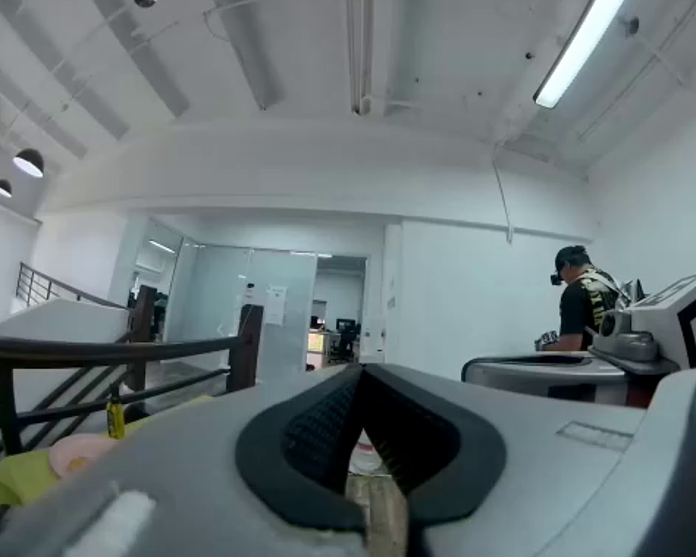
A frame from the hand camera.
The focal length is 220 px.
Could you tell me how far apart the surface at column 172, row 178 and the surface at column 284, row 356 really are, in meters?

3.193 meters

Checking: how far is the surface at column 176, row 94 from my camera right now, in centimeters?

206.7 centimeters

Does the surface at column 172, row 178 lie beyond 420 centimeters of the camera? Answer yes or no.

no

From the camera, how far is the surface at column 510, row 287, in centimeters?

177.6 centimeters

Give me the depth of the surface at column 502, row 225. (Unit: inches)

72.0 inches

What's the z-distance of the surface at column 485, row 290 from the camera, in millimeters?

1787 millimeters

